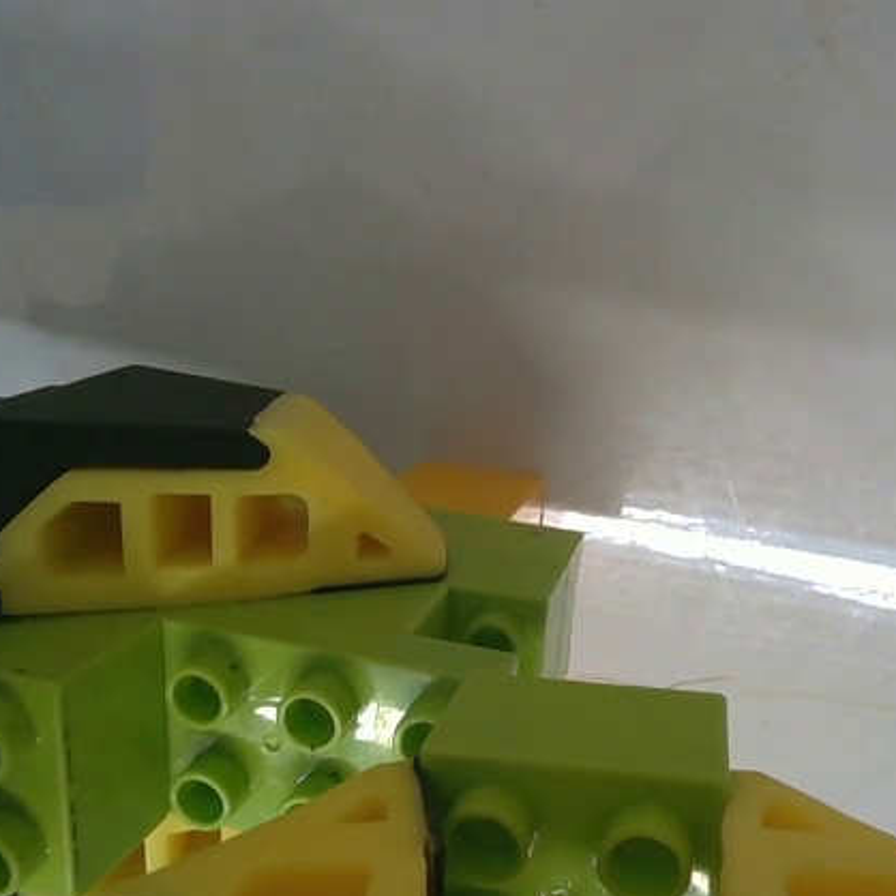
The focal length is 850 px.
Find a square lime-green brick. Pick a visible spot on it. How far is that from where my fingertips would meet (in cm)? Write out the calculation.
Where the fingertips would meet: pixel (576, 815), depth: about 9.4 cm
Square lime-green brick: pixel (26, 734), depth: about 9.9 cm
Forward = object depth - fingertip depth = 9.9 - 9.4 = 0.5 cm
Right of the fingertips: about -6.5 cm
Down from the fingertips: about -0.8 cm
Distance = sqrt(forward^2 + right^2 + down^2) = sqrt(0.5^2 + (-6.5)^2 + (-0.8)^2) = 6.6 cm
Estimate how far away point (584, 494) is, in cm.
20.8
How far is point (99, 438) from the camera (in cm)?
10.5
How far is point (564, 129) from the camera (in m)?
0.177
